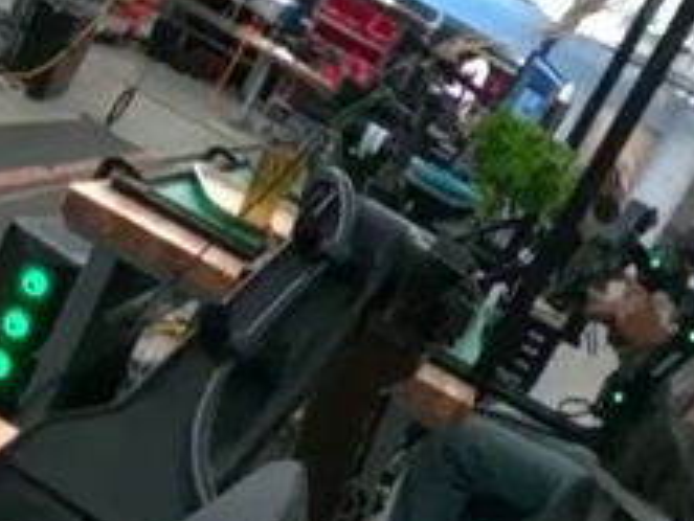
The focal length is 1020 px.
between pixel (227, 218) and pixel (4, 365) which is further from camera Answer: pixel (4, 365)
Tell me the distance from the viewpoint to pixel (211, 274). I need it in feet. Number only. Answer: 5.5
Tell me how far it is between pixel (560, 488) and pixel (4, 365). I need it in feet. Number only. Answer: 4.4
